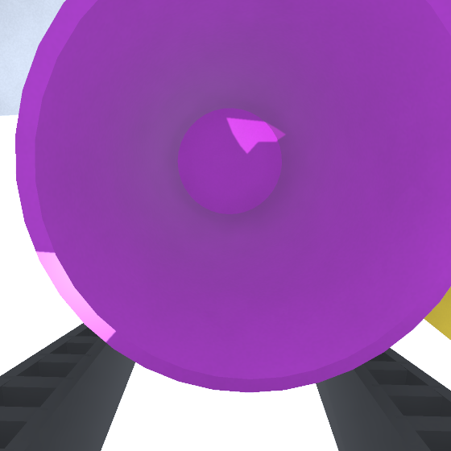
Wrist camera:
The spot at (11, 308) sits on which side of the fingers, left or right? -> Left.
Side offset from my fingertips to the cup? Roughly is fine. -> Right by 9 mm.
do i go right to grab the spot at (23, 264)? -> No.
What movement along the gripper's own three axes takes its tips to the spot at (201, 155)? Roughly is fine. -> Left by 11 mm, up by 64 mm, forward by 23 mm.
